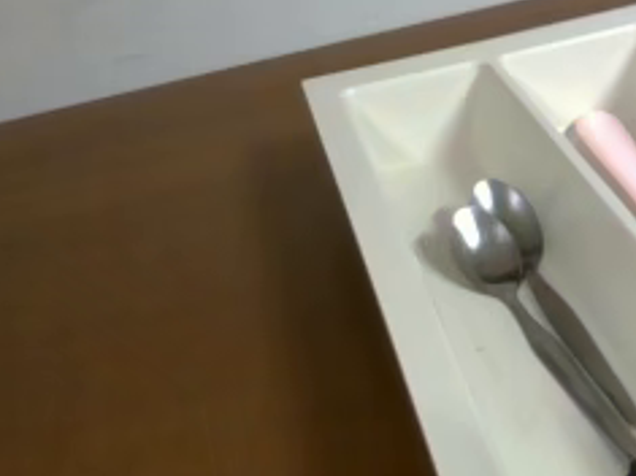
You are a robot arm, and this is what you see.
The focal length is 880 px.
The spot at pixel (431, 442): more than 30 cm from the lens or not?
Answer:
no
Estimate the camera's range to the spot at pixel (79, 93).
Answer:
about 61.1 cm
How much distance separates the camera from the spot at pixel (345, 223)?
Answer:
about 43.5 cm
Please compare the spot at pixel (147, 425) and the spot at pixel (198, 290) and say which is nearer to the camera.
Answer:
the spot at pixel (147, 425)
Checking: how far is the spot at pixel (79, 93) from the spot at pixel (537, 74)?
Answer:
about 32.1 cm
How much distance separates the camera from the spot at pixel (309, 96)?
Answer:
about 45.0 cm
